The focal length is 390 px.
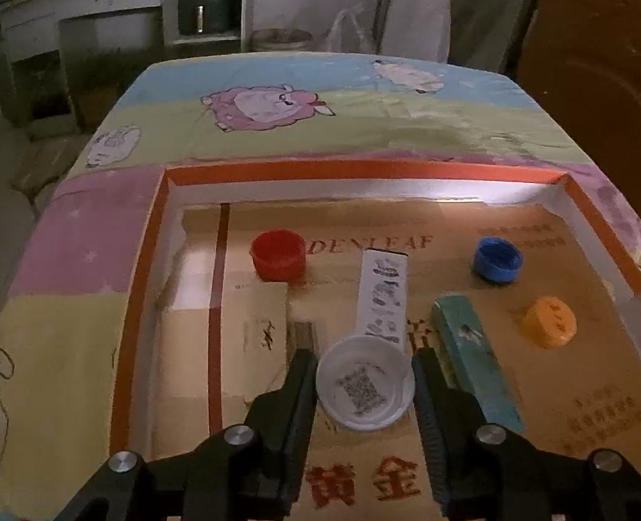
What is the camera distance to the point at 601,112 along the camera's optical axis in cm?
60.8

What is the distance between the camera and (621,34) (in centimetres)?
49.8

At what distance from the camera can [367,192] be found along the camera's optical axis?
0.850 feet

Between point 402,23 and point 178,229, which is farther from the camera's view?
point 402,23

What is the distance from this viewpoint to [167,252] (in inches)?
8.72

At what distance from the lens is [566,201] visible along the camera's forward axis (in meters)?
0.259

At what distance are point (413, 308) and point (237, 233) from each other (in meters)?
0.114

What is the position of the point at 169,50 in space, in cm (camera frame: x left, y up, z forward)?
(65.5, 86.1, 137.8)

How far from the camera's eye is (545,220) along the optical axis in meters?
0.260

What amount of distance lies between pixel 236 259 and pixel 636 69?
2.515 ft

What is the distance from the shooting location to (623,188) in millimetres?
567

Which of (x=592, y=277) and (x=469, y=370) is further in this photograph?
(x=592, y=277)

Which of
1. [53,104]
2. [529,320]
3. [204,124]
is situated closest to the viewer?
[529,320]

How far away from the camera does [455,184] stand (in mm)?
262

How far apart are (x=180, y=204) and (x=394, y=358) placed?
18.5 cm

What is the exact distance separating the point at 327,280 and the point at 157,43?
1.779 m

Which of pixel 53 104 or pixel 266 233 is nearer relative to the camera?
pixel 266 233

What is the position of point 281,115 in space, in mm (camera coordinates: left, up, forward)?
(39, 136, 350)

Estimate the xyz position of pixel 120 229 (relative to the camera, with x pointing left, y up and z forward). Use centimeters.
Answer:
(13.5, 2.0, 23.8)

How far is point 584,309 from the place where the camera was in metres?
0.207

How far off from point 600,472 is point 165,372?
176 mm

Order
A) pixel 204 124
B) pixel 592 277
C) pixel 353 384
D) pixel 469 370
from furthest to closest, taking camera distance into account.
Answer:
pixel 204 124 → pixel 592 277 → pixel 469 370 → pixel 353 384

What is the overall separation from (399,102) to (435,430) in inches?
14.51
